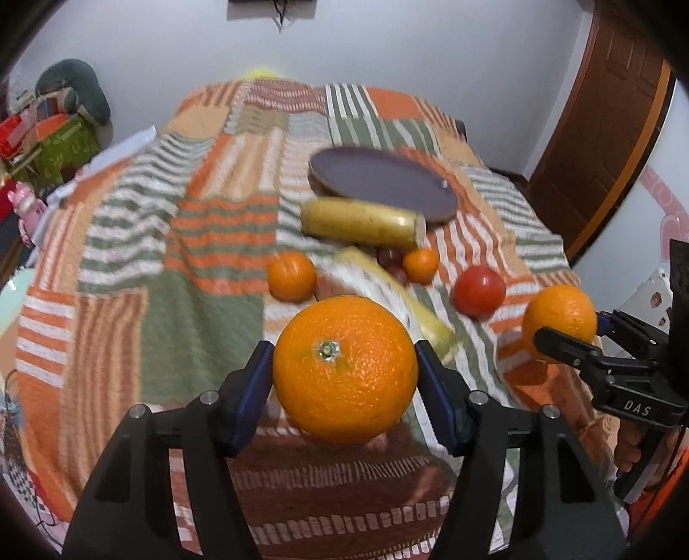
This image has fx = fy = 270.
**is the spot at pixel column 290, row 128 behind the spot at pixel column 478, row 373 depth-wise
Answer in JSON.**
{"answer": true}

**Check whether the distance from the camera to the spot at pixel column 386, row 254 exceeds 500 millimetres. Answer in JSON.**
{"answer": false}

**Which of these is closer to the viewer: the spot at pixel column 142, row 230 or the spot at pixel column 306, row 458? Answer in JSON.**
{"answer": "spot at pixel column 306, row 458"}

